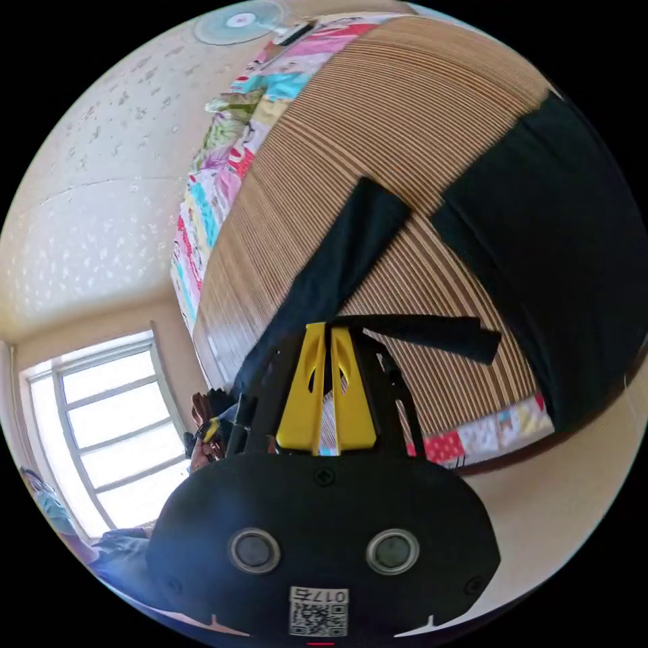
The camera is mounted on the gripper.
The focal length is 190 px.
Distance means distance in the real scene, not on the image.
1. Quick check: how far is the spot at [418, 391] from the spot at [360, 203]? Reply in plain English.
The distance separating the spot at [418, 391] and the spot at [360, 203] is roughly 30.6 cm.
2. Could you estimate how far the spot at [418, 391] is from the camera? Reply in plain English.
The depth of the spot at [418, 391] is 26.4 cm.
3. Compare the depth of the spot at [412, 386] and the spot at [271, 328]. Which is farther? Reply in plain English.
In terms of distance to the camera, between the spot at [412, 386] and the spot at [271, 328] the larger belongs to the spot at [271, 328].
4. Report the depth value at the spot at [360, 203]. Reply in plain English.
In camera coordinates, the spot at [360, 203] has a depth of 25.2 cm.
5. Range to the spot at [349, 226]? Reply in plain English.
The estimated depth of the spot at [349, 226] from the camera is 27.2 cm.
